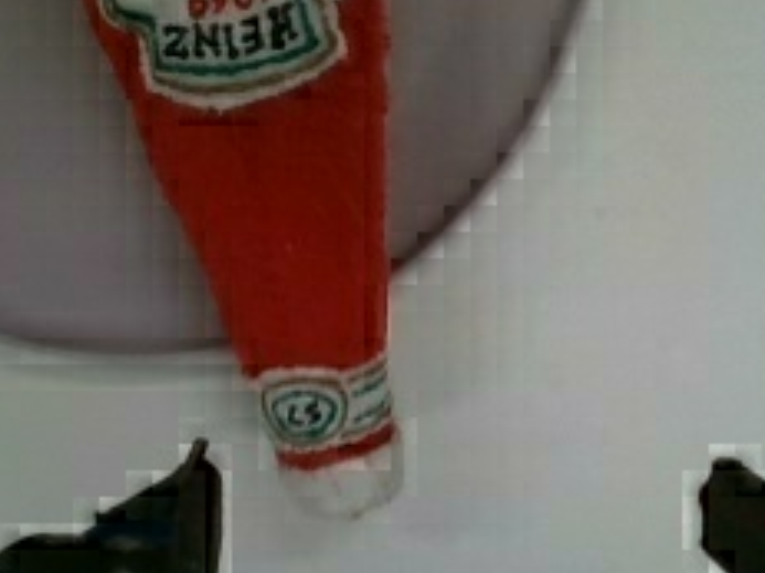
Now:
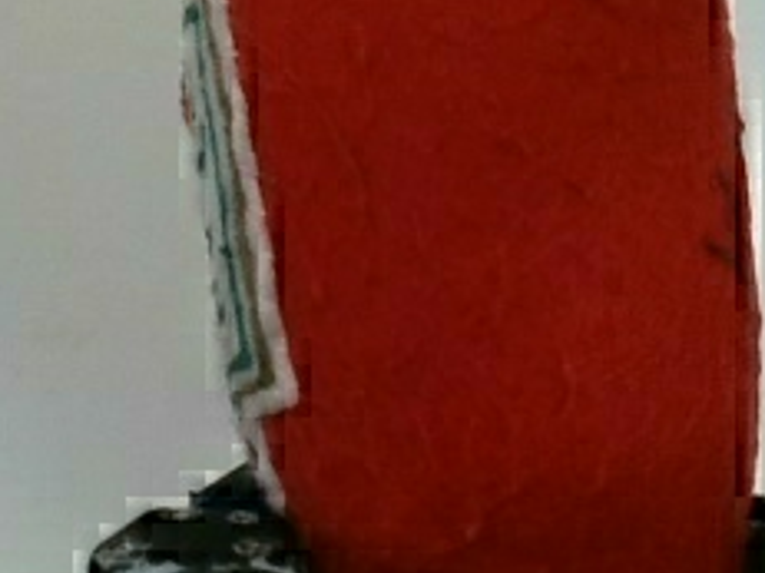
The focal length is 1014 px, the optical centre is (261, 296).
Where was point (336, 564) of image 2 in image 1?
moved
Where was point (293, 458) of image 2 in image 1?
moved
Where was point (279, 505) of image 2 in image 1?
on the gripper
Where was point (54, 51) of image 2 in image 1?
out of view
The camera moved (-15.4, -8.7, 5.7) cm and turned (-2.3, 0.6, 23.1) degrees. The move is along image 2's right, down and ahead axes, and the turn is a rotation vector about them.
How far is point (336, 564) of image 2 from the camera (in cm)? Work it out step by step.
In image 1: it moved, so can't triangulate
Depth by eye ≈ 12.1 cm
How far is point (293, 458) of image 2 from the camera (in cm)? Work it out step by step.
In image 1: it moved, so can't triangulate
Depth by eye ≈ 12.0 cm
